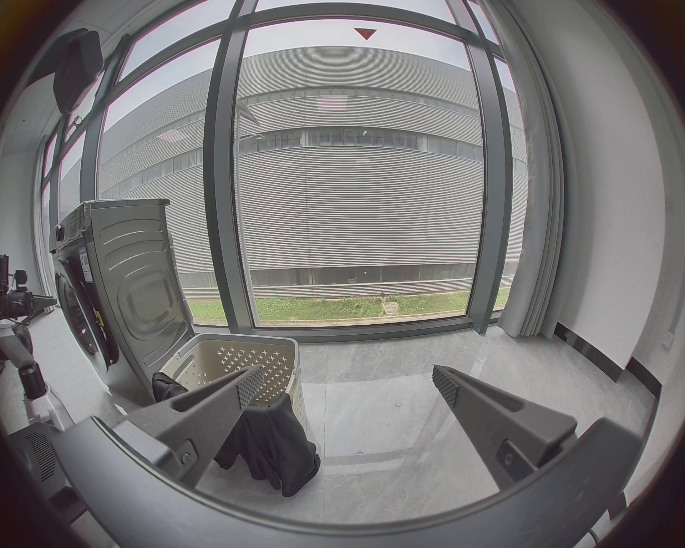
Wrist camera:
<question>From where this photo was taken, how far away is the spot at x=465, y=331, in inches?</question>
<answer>41.1</answer>
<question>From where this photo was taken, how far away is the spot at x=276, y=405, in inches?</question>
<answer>11.8</answer>
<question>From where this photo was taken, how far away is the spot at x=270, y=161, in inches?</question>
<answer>31.1</answer>
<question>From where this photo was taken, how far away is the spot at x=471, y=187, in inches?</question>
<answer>34.7</answer>
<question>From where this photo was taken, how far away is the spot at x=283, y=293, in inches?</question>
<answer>39.8</answer>
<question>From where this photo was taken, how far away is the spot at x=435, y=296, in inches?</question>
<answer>42.4</answer>
